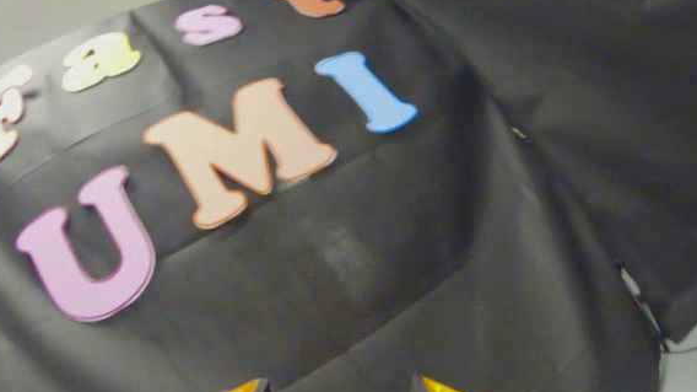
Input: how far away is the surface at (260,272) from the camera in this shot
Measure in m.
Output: Approximately 0.721 m.
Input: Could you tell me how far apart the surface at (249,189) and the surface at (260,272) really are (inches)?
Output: Approximately 7.5 in.
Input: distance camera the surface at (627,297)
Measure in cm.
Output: Approximately 83.7 cm.
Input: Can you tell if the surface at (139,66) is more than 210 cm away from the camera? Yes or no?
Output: No.
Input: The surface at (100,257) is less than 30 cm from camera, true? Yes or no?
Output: No.
